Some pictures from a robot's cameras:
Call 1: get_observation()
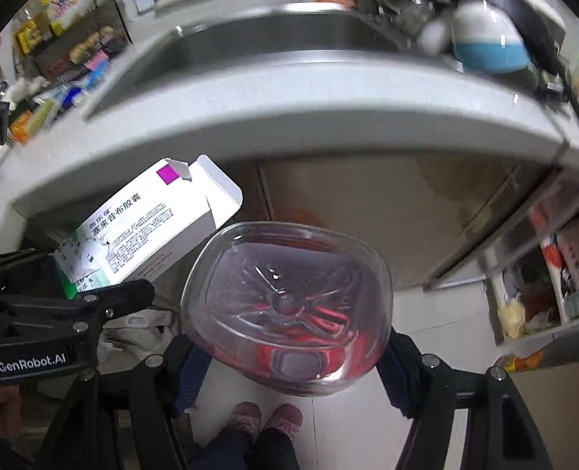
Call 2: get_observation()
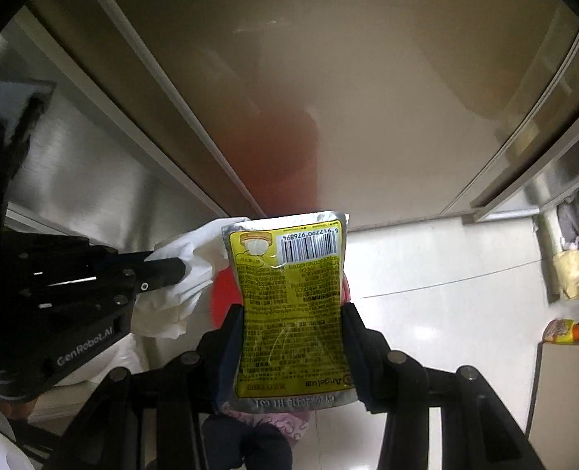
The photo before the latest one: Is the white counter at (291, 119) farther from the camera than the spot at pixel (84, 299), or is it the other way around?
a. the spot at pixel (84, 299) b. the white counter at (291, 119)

b

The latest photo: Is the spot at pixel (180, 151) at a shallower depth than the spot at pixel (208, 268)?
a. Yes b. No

b

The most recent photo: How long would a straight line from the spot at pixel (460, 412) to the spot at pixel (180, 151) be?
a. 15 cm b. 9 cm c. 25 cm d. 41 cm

c

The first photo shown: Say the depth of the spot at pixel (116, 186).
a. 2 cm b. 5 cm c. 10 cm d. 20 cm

d

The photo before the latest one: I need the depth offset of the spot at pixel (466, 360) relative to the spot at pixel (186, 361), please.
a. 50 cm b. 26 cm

a

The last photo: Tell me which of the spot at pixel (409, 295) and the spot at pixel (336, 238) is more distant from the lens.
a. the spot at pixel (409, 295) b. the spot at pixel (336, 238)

a

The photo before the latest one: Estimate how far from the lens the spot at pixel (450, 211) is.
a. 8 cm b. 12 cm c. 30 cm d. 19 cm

c

